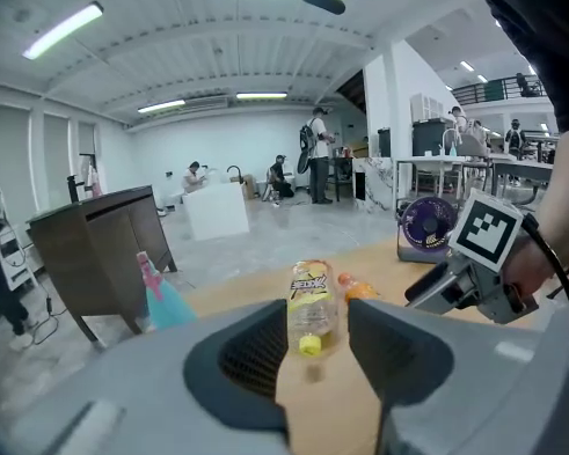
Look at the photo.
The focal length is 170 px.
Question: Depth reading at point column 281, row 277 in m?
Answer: 0.48 m

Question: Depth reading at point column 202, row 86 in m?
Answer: 2.90 m

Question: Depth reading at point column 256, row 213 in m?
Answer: 3.01 m

